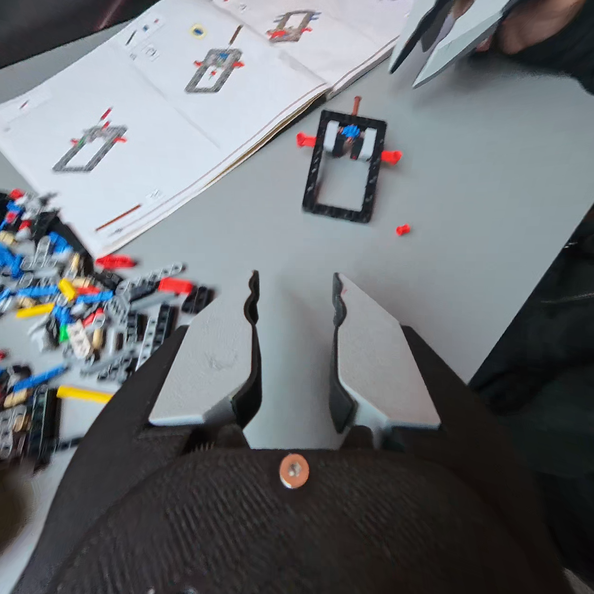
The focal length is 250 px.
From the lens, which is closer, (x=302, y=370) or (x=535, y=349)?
(x=302, y=370)

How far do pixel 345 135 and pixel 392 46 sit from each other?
16.2 centimetres

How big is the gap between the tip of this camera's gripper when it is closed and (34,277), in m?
0.186

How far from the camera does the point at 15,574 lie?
133mm

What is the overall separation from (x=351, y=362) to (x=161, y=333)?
14.1 cm

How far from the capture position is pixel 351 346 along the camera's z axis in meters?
0.084

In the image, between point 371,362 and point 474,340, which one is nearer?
point 371,362

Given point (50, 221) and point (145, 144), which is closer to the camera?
point (50, 221)

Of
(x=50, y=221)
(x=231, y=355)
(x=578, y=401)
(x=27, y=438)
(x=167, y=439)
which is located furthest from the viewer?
(x=50, y=221)

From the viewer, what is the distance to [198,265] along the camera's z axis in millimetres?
190

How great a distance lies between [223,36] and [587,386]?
432 millimetres

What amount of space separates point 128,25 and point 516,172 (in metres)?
0.402

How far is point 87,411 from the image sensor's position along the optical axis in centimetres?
15.7

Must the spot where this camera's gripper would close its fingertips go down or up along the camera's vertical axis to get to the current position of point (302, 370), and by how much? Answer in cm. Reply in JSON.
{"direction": "down", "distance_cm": 6.6}

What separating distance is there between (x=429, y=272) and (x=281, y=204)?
0.132m

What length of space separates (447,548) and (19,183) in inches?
12.98

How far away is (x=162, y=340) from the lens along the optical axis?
164 mm

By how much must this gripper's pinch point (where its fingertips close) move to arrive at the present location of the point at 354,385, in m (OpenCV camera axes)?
(0.017, 0.040, -0.081)

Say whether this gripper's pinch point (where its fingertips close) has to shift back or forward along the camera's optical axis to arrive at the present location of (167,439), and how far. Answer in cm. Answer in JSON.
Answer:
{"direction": "back", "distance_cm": 9.4}

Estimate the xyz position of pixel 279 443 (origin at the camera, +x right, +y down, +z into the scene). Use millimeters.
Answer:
(-11, 92, 157)

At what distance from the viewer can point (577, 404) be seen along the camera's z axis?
0.548 ft

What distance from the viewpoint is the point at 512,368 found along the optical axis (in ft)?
0.666

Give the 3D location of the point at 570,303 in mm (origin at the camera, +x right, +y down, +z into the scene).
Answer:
(227, 6, 206)

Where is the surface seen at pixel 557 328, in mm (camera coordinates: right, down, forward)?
(212, 25, 202)

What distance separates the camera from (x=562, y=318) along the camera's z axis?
0.204 m

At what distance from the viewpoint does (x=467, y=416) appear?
6.4 centimetres

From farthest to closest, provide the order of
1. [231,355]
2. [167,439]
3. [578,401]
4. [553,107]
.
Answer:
1. [553,107]
2. [578,401]
3. [231,355]
4. [167,439]
